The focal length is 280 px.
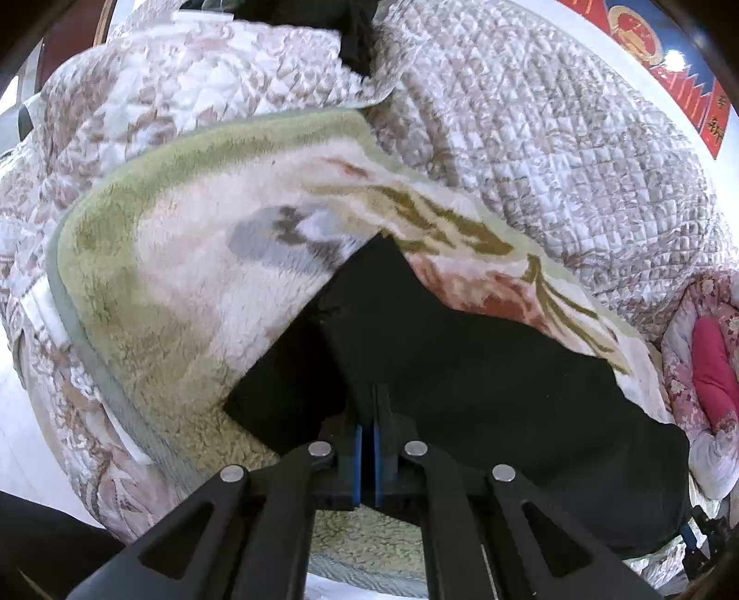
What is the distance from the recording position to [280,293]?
5.55 inches

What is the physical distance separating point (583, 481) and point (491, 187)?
0.453 meters

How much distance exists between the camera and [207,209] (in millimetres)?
165

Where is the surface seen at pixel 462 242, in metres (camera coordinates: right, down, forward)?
(0.115, -0.089, 0.316)

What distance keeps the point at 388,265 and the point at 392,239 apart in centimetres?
3.0

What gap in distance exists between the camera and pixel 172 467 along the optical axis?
84 millimetres

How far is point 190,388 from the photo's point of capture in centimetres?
10.2

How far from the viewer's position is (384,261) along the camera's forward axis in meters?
0.186

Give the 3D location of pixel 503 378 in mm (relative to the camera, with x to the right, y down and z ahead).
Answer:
(95, 42, 175)

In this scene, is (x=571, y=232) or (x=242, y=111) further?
(x=571, y=232)

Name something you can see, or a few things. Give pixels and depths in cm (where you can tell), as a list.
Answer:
- fleecy green-and-cream blanket [185, 259]: 14.3 cm
- quilted beige bedspread [554, 139]: 35.0 cm
- pink floral duvet [707, 369]

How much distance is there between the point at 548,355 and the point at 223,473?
24.4cm

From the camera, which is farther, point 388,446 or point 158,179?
point 158,179

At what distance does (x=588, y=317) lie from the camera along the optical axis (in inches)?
12.94

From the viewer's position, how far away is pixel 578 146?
0.340 m

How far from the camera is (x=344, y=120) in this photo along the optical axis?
312 mm

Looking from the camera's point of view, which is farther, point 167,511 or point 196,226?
point 196,226

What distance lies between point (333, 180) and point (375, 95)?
0.875 ft
